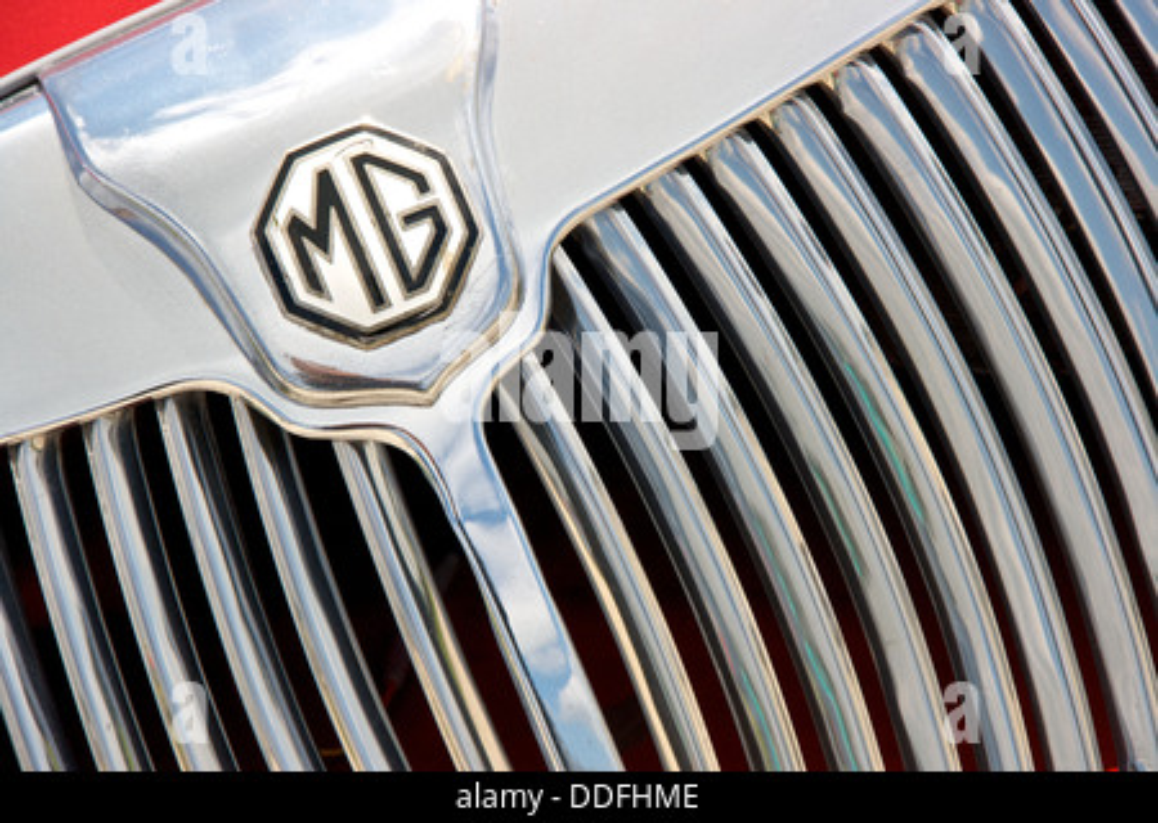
1. The vertical chrome grille slat at pixel x=955, y=428 — depth? No need to be exact.
17 in
2. How wide does the hand have to open to take the mg badge at pixel x=366, y=235? No need to be exact.
2 in
3. Estimate how far from the lens the mg badge at pixel x=366, y=235 is. No need to be exact.
16 in
4. For a 1 in opening, is the vertical chrome grille slat at pixel x=955, y=428 narrow enough? (yes/no)
yes
